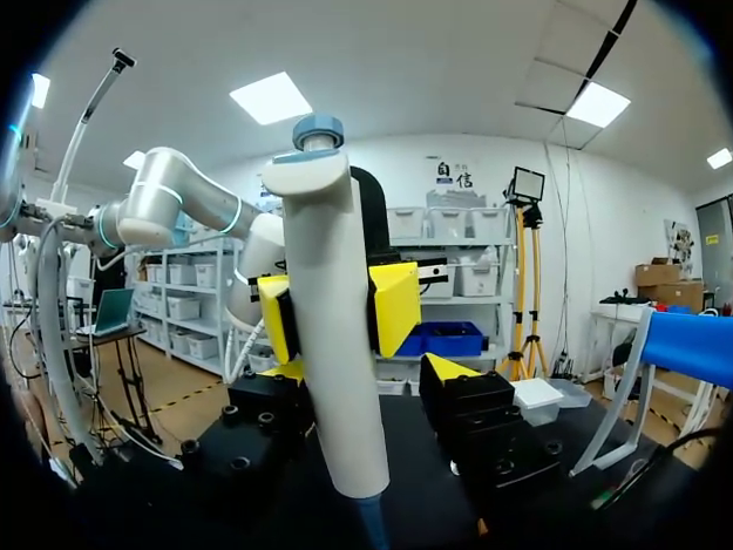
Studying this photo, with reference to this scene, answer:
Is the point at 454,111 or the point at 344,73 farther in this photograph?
the point at 454,111

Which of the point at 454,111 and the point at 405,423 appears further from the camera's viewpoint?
the point at 454,111

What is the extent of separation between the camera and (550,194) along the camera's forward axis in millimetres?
1969

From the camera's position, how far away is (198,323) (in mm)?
2334

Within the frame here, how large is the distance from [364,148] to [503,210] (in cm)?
159.5

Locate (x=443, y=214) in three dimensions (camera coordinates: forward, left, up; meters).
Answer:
(1.723, -0.569, 0.447)

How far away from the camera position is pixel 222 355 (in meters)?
2.053

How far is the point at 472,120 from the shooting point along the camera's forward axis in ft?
6.332

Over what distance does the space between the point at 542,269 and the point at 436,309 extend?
3.774 ft

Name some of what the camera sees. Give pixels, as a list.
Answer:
- pipette [336, 346]

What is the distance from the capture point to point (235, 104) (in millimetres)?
1658

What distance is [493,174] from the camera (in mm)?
2119

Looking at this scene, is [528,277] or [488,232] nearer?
[488,232]

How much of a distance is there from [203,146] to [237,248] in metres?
1.529

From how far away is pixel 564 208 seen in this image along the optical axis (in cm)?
192.7

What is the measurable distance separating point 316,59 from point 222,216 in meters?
1.632

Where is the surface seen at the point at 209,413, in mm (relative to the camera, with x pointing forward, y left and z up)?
(1438, 1246, -1104)

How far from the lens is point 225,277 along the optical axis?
227.6 centimetres
